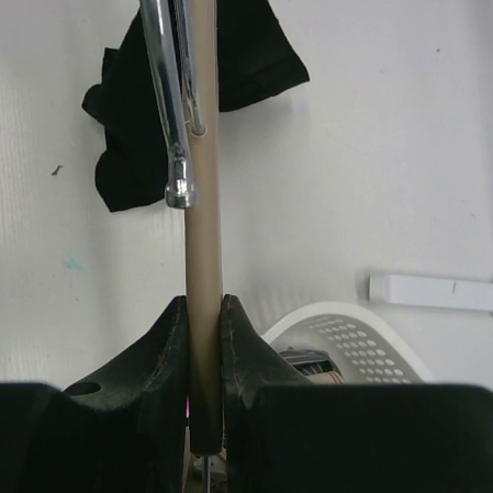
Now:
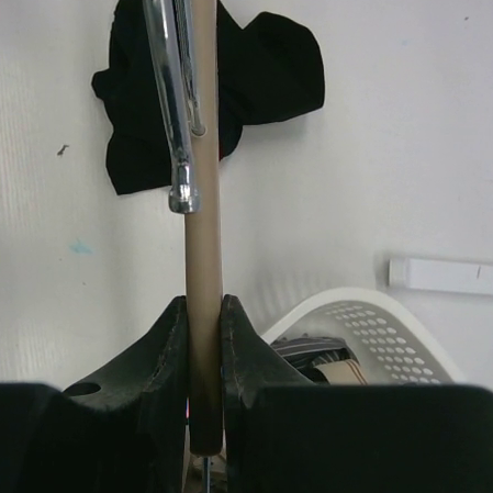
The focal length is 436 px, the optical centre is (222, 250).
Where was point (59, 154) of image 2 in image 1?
[54, 174]
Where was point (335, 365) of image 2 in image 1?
[318, 376]
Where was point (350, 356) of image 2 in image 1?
[333, 368]
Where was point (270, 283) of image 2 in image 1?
[256, 299]
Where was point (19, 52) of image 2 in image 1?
[16, 77]
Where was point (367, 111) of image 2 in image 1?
[347, 135]
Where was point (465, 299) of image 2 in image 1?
[442, 313]
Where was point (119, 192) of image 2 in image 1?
[110, 209]
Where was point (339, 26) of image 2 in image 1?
[320, 56]
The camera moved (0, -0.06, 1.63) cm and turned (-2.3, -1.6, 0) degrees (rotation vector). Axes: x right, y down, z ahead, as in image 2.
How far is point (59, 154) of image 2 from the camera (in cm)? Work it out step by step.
In image 1: (54, 174)
Lens distortion: small
Corrected for the turn = (54, 174) rotated by (2.3, 1.6, 0) degrees = (67, 157)
Disparity in x = 67 - 59 = 8 px, too small to triangulate
Depth by eye ≈ 37.0 cm
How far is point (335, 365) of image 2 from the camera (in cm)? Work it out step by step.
In image 1: (318, 376)
Lens distortion: small
Corrected for the turn = (318, 376) rotated by (2.3, 1.6, 0) degrees = (330, 358)
Disparity in y = 358 - 365 = -7 px, too small to triangulate
Depth by eye ≈ 34.2 cm
